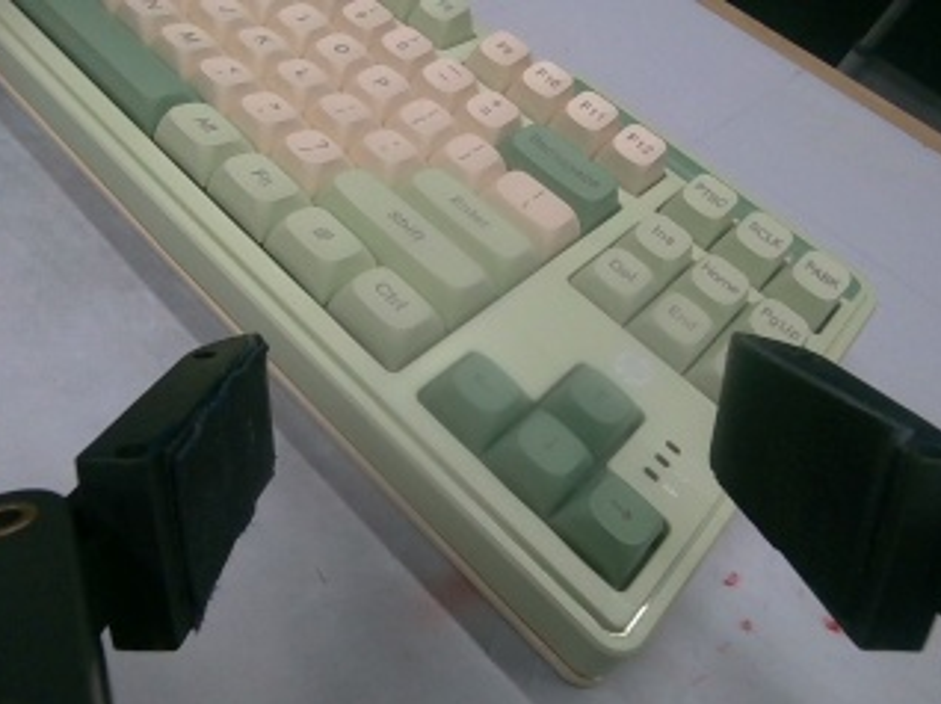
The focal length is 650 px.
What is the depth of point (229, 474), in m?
0.081
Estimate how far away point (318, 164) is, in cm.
16.5
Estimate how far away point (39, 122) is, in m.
0.186
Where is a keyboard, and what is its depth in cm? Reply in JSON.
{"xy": [498, 270], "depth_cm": 16.1}
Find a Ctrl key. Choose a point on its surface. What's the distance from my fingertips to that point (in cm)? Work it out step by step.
Where the fingertips would meet: pixel (493, 392), depth ≈ 11.2 cm
Ctrl key: pixel (380, 309), depth ≈ 14.4 cm
Ahead = object depth - fingertip depth = 14.4 - 11.2 = 3.2 cm
Right of the fingertips ≈ -2.3 cm
Down from the fingertips ≈ -1.7 cm
Straight-line distance = sqrt(ahead^2 + right^2 + down^2) = sqrt(3.2^2 + (-2.3)^2 + (-1.7)^2) = 4.3 cm
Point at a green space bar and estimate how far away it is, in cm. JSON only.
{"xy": [137, 81], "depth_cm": 17.0}
